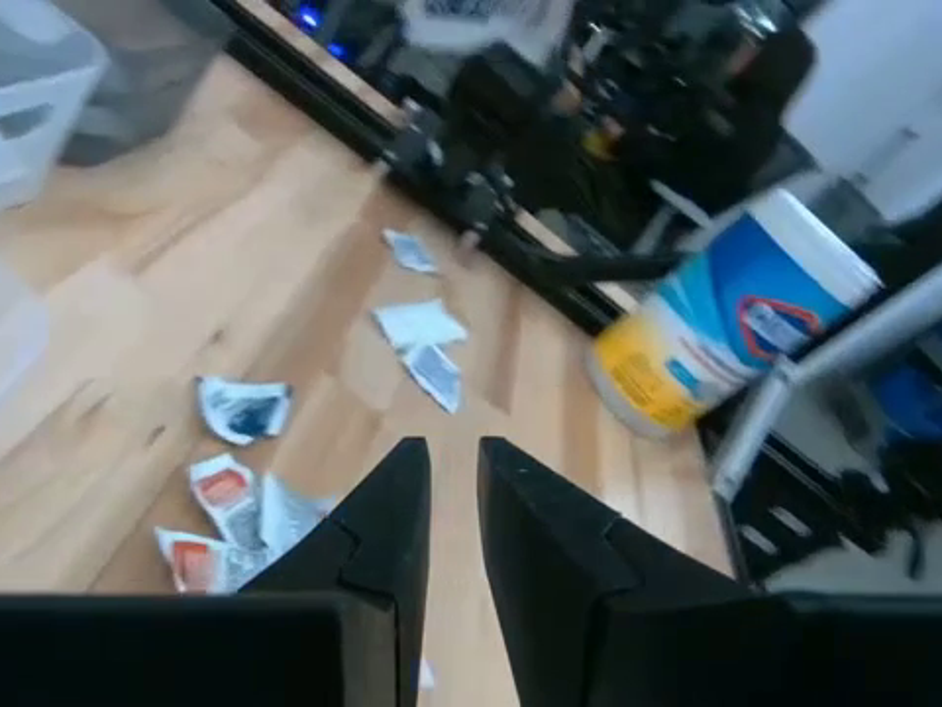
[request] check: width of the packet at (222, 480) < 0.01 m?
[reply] No
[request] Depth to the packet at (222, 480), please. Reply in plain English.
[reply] About 0.28 m from the camera.
